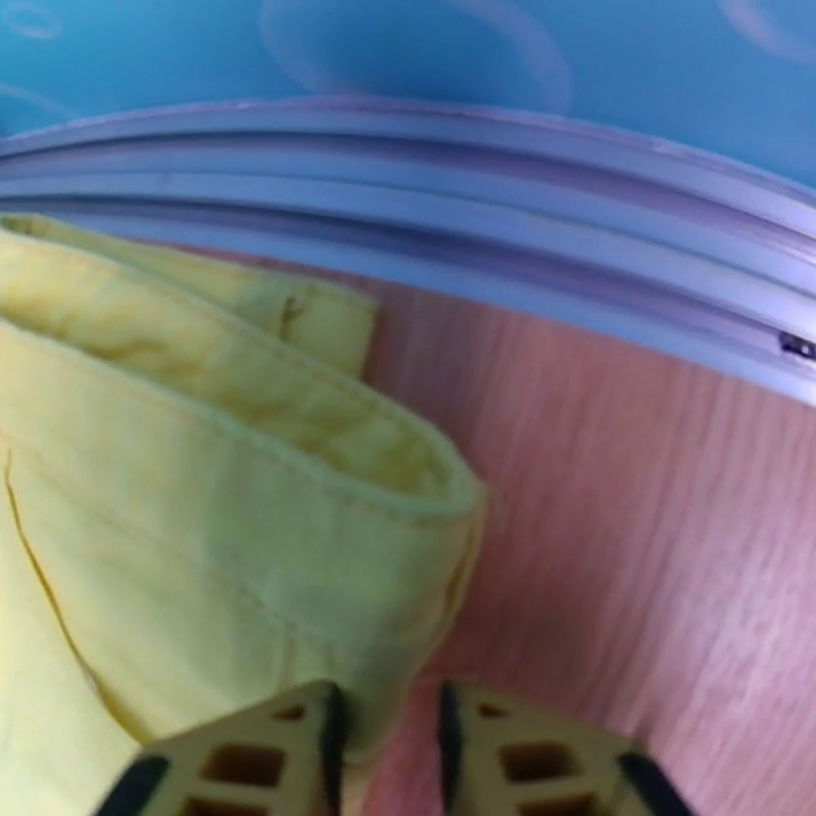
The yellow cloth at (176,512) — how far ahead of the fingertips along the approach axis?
1.3 in
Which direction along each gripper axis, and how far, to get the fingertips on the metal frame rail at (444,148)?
Right 0.5 in, up 3.4 in, forward 5.0 in
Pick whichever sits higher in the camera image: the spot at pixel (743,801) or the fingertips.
The fingertips
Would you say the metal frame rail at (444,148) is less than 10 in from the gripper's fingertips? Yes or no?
Yes
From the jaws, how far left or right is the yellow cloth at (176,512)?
Left 1.9 in
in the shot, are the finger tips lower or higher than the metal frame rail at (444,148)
Lower
